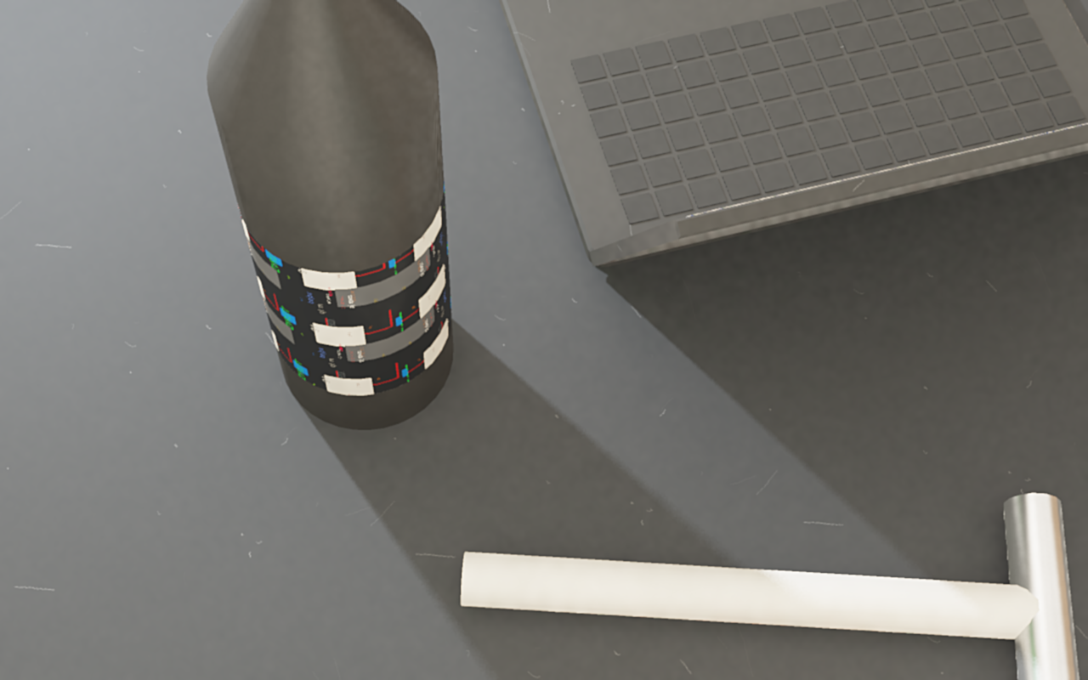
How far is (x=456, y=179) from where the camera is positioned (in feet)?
2.848

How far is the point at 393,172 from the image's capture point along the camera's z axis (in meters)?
0.612

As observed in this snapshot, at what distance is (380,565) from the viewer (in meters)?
0.764

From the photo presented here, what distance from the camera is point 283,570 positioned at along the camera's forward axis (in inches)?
30.00

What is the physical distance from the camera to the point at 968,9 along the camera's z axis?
91.5 centimetres

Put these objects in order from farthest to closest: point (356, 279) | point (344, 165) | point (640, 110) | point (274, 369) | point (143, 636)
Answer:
1. point (640, 110)
2. point (274, 369)
3. point (143, 636)
4. point (356, 279)
5. point (344, 165)

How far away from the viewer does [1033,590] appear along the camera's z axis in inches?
29.15

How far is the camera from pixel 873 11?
2.995 feet

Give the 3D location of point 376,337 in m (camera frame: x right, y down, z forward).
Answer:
(-0.075, -0.001, 0.714)

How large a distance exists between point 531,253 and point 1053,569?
1.002 feet

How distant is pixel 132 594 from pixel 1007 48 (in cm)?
55.8

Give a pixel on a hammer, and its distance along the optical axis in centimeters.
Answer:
(818, 596), 73.6 centimeters

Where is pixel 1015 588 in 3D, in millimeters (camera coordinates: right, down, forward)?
(219, 115, 743)

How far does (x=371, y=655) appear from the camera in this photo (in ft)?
2.440

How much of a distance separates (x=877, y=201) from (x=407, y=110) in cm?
35.3

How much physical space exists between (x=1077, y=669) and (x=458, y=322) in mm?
342

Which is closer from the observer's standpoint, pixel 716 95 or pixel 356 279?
pixel 356 279
